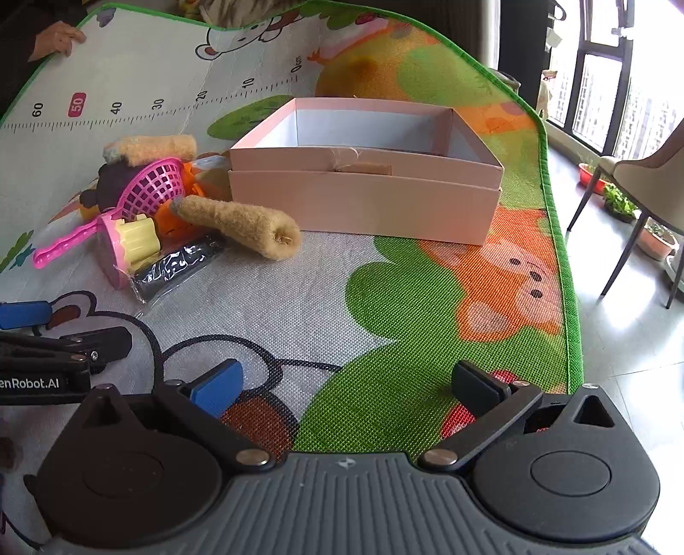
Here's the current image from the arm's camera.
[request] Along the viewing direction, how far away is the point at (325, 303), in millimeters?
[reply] Estimated at 184 millimeters.
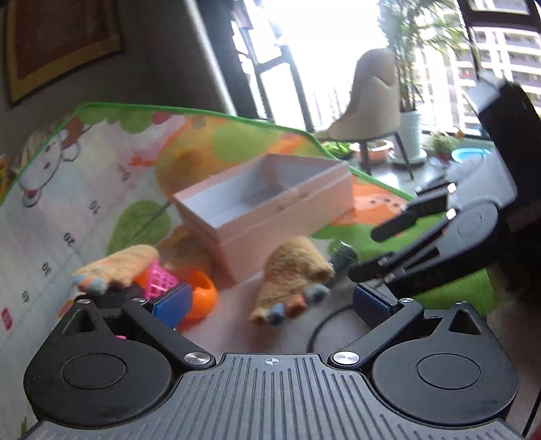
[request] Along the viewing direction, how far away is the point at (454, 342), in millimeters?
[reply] Estimated at 53 millimeters.
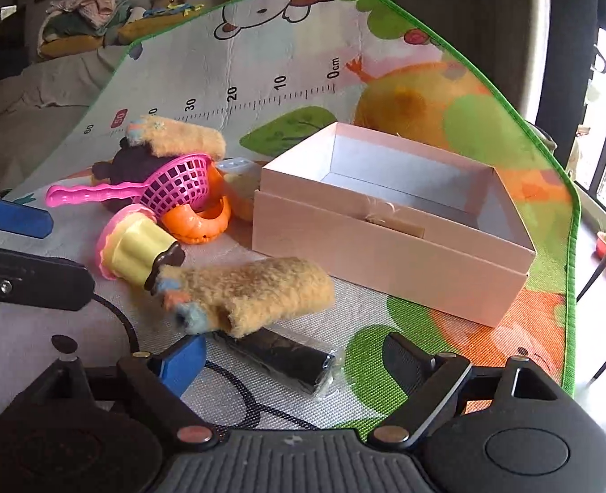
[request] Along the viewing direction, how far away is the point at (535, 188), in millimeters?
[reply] Estimated at 351 millimeters.
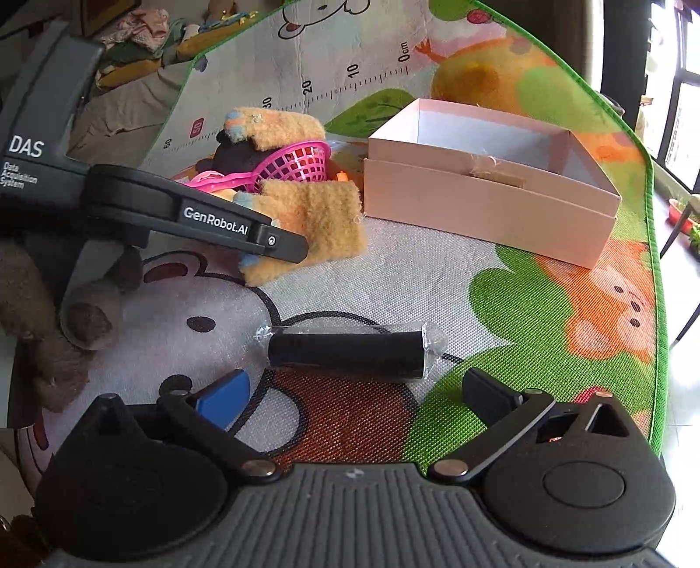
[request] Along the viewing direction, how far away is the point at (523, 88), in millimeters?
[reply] Estimated at 346 millimeters.
